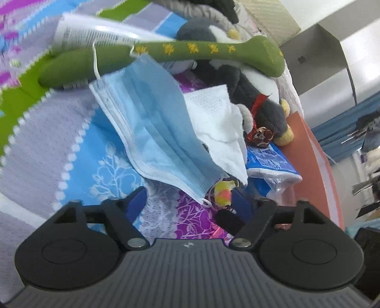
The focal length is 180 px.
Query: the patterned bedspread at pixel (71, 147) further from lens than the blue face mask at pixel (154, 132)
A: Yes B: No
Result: B
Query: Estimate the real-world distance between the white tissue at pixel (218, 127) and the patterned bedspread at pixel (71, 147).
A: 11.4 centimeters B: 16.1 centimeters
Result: B
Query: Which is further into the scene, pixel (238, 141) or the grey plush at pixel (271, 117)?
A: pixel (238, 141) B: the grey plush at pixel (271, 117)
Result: B
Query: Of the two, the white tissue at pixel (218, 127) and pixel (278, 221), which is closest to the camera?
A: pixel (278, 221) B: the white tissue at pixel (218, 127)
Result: A
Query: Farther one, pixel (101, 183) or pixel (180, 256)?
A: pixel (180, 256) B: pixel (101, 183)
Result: B
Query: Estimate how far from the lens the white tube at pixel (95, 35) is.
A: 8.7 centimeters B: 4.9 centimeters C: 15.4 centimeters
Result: C
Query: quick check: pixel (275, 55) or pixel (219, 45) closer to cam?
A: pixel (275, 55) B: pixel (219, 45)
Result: B
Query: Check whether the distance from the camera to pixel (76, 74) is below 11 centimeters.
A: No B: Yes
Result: A
